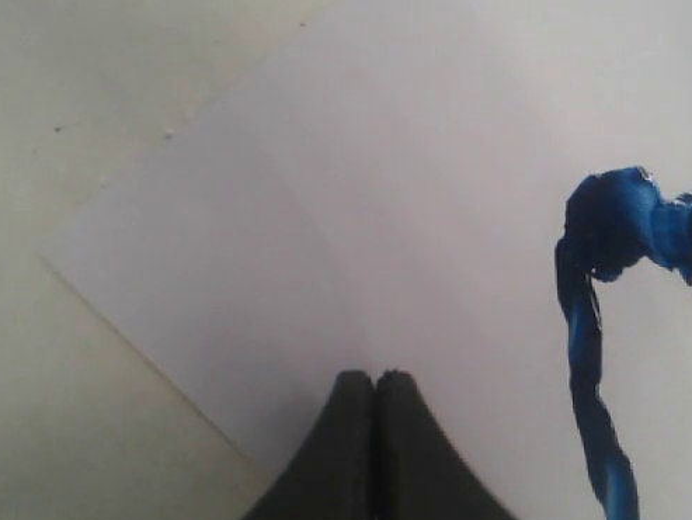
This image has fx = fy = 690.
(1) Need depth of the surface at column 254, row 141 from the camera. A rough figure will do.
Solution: 0.12 m
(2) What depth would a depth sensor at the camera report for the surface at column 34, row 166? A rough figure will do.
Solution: 0.11 m
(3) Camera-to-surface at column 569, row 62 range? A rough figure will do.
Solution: 0.15 m
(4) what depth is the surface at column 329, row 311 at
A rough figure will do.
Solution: 0.13 m
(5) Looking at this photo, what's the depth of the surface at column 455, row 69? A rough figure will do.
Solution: 0.14 m
